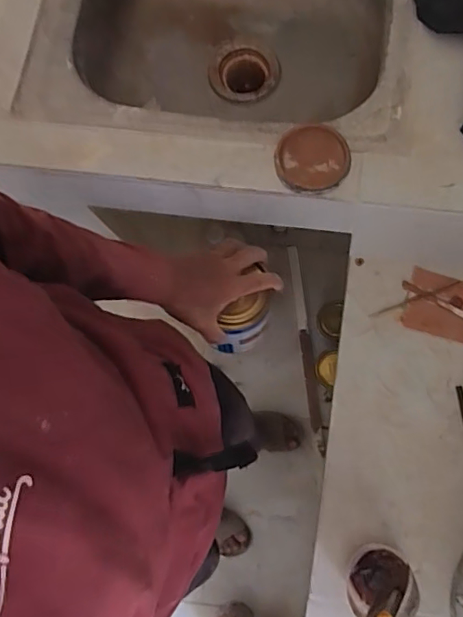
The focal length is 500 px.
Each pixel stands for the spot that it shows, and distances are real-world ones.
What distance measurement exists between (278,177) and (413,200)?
6.37 inches

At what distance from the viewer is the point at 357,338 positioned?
72.5 centimetres

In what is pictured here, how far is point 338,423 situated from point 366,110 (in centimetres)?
42.9

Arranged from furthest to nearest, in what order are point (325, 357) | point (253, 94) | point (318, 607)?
point (325, 357), point (253, 94), point (318, 607)

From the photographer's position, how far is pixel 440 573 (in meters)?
0.630

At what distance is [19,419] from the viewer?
24.2 centimetres

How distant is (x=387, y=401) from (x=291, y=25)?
62.5cm

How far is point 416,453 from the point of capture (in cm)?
67.4

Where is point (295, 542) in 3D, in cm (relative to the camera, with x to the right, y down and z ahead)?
(18.5, 63.3, 134.4)

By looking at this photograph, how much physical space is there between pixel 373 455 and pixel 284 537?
2.526ft

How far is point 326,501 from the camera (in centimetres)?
69.8

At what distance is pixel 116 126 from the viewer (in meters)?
0.663

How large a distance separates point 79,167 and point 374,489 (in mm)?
577

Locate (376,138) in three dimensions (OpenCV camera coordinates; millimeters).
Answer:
(183, -210, 595)

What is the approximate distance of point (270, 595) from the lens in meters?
1.408

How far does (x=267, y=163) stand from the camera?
61.0 centimetres

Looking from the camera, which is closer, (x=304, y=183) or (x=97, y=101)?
(x=304, y=183)

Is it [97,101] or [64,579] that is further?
[97,101]

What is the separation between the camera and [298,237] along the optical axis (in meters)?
1.477

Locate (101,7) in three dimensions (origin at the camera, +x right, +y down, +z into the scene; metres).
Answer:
(-0.187, -0.454, 0.793)

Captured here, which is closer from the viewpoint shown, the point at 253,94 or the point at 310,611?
the point at 310,611

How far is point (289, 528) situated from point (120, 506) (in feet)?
3.829

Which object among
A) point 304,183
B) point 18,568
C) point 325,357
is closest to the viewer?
point 18,568
